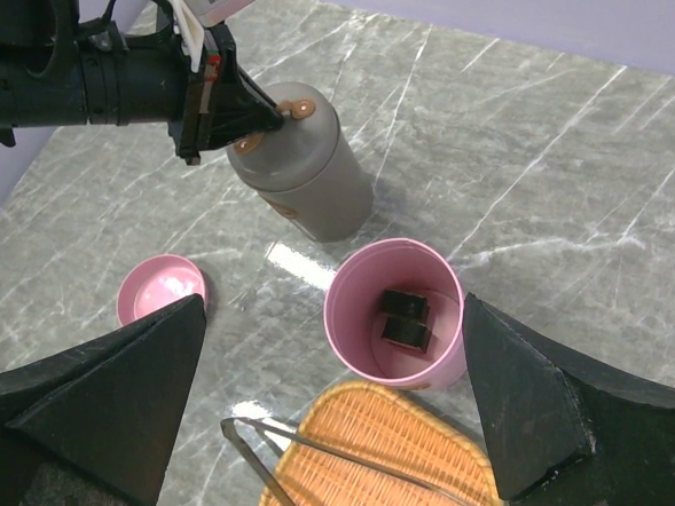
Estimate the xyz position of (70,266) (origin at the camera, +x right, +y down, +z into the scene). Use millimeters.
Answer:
(-389, 19, 660)

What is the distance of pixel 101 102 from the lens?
11.15 inches

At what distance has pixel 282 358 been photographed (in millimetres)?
508

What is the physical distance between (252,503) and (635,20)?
2.078 feet

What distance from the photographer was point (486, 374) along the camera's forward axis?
121 millimetres

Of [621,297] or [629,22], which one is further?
[629,22]

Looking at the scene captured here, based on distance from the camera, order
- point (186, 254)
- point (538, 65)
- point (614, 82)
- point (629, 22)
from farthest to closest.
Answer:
point (186, 254) → point (538, 65) → point (614, 82) → point (629, 22)

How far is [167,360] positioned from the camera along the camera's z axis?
12.1cm

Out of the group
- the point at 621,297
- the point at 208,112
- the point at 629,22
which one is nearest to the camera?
the point at 208,112

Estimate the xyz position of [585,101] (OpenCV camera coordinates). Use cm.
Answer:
(27.8, -17.0, 49.5)

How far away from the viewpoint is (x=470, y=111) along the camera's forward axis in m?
0.536

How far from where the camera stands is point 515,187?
0.488 metres

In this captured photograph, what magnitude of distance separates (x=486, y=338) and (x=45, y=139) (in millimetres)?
892

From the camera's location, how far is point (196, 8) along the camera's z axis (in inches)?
9.66

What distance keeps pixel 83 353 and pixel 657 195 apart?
1.686 ft

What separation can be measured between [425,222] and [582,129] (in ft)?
0.652

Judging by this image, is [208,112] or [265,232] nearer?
[208,112]

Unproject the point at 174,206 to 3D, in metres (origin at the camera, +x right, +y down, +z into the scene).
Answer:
(-0.227, -0.065, 0.633)

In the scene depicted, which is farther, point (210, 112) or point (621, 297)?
point (621, 297)

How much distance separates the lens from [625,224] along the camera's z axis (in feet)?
1.444

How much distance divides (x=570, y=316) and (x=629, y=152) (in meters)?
0.188

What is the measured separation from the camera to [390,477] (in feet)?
1.388

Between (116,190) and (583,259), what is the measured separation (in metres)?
0.634
